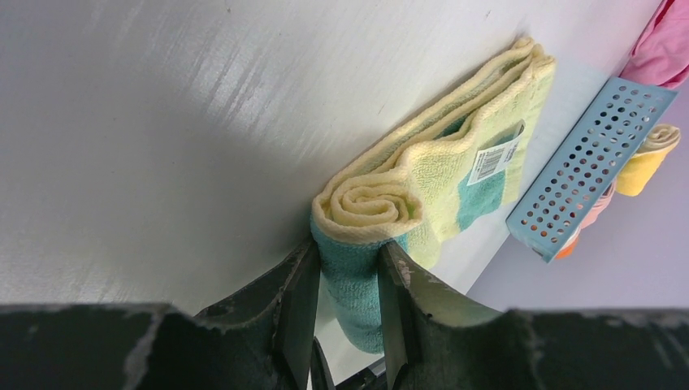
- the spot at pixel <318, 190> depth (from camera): 132 mm
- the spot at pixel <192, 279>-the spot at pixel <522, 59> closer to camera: the spot at pixel <192, 279>
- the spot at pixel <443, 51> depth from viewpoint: 143 mm
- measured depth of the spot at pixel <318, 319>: 203 mm
